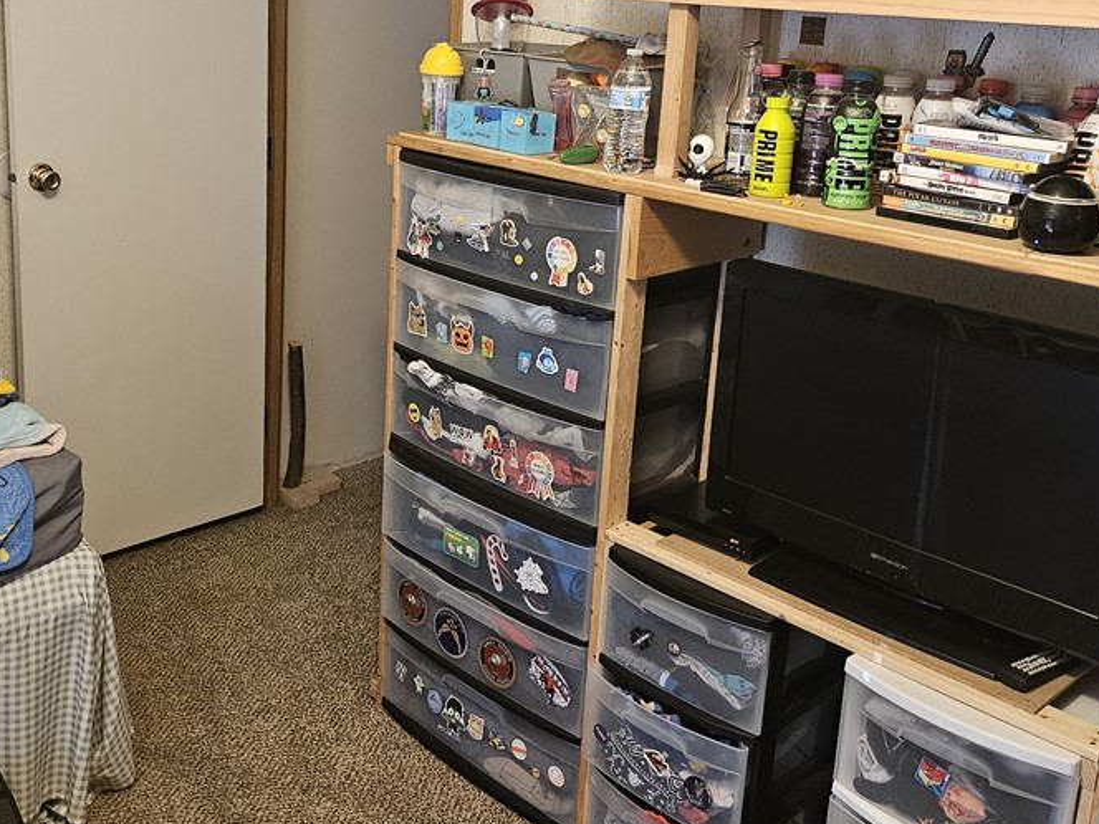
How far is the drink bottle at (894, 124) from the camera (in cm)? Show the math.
Endpoints: (884, 75), (880, 178)
Physical span ~ 17.0 cm
Span in the image = sqrt((884 - 880)**2 + (178 - 75)**2) = 103 px
Focal length ~ 1170 px
Distance from the camera = focal length * physical span / span in the image = 1170 * 17.0 / 103 = 193.1 cm
